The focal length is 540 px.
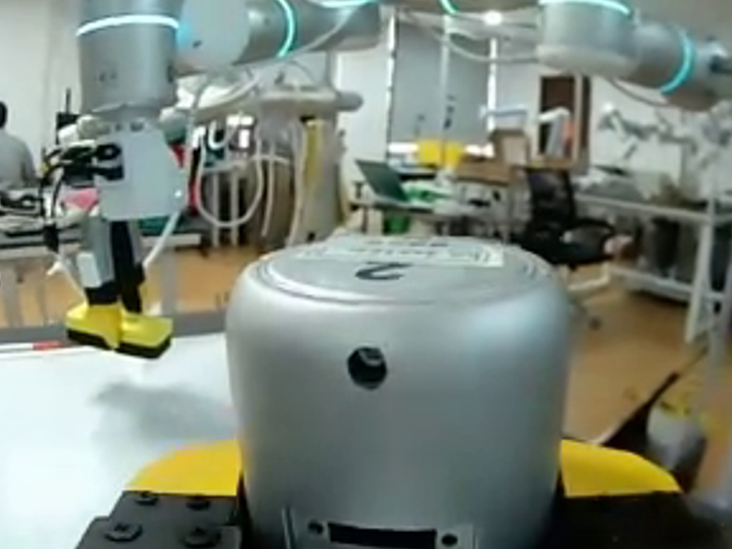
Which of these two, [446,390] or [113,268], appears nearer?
[446,390]

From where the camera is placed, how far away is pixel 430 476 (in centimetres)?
6.7

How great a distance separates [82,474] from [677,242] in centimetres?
379.5

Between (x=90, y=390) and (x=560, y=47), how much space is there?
693 millimetres

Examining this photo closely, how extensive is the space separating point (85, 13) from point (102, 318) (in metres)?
0.279

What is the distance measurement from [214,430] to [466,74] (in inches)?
201.09

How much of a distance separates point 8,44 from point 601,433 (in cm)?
507.6

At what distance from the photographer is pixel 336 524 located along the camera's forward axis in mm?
71

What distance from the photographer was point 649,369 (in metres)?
2.344

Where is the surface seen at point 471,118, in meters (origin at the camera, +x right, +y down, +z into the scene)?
(1.044, -1.551, 5.131)

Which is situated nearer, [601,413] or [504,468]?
[504,468]

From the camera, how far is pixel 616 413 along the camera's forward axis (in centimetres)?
196.3

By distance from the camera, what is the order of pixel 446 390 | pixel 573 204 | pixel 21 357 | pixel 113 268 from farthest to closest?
pixel 573 204 → pixel 21 357 → pixel 113 268 → pixel 446 390

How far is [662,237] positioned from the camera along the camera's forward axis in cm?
337.9

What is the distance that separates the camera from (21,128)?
12.751 ft

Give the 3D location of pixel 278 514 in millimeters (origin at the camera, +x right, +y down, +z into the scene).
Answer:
(-14, 36, 75)

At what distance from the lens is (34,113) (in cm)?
392.6

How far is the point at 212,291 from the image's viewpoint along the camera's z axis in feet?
11.387

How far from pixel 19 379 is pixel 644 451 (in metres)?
1.232

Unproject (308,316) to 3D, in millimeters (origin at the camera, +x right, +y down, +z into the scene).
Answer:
(-7, 5, 67)

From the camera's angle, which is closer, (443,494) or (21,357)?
(443,494)

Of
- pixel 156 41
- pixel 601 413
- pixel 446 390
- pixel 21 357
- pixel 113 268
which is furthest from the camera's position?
pixel 601 413

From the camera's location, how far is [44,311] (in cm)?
233.3
